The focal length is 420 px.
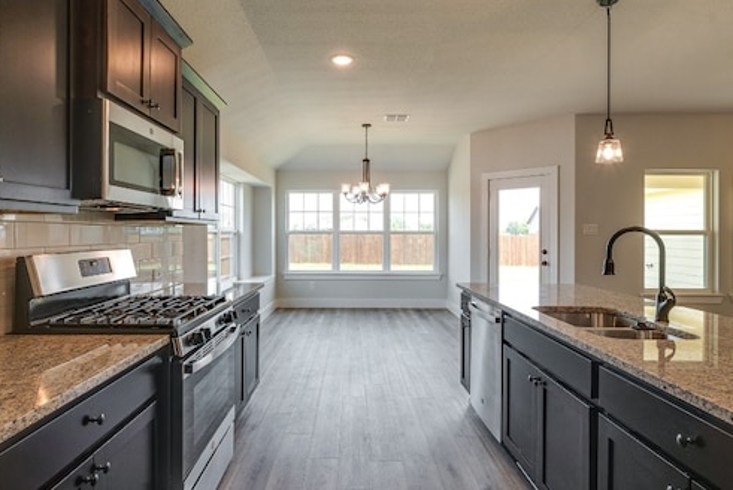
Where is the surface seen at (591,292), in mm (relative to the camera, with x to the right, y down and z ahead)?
(1546, 319, 2991)

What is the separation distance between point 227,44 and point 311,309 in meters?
4.92

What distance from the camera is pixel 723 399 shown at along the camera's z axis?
41.2 inches

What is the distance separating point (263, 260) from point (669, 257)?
5591 mm

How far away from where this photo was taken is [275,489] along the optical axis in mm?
2184

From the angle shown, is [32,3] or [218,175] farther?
[218,175]

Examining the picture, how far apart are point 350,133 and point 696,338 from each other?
15.7 feet

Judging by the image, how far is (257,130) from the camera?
4814 mm

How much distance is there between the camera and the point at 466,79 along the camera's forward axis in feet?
12.5

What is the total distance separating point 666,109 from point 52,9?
566cm

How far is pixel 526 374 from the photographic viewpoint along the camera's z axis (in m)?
2.16

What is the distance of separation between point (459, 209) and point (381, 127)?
191 cm

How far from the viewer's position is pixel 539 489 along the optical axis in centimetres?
201

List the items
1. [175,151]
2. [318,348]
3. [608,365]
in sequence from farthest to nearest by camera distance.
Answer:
[318,348] → [175,151] → [608,365]

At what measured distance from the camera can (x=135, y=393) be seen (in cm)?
141

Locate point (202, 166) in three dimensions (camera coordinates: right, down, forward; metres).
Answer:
(-1.10, -0.53, 2.78)

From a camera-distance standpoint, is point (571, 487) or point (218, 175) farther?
point (218, 175)

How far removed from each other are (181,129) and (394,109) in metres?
2.82

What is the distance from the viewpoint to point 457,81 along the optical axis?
3838mm

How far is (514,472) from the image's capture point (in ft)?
7.82

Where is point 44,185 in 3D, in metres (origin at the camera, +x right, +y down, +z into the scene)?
(-1.05, -0.19, 1.33)

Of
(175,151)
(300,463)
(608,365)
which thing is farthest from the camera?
(300,463)

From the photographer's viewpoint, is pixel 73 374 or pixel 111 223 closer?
pixel 73 374
